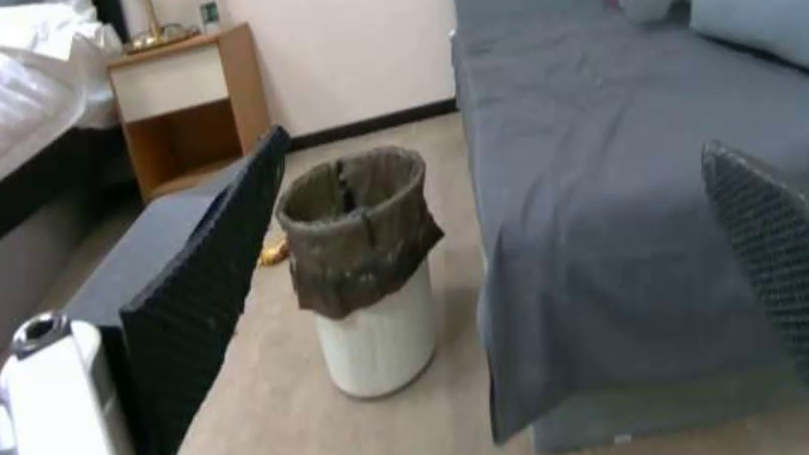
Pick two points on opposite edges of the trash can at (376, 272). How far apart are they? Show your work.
Physical size ≈ 21.5 cm
Edges: (296, 293), (426, 260)
Size in pixels = √((426 - 296)² + (293 - 260)²) = 134 px
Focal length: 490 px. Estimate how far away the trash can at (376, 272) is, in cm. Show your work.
Depth = focal length · physical size / size in pixels = 490 · 21.5 / 134 = 78.6 cm
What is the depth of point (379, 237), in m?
0.733
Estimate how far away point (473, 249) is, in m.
1.145
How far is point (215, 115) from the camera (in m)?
1.863
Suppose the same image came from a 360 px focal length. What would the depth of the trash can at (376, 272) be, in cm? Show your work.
Depth = focal length · physical size / size in pixels = 360 · 21.5 / 134 = 57.8 cm
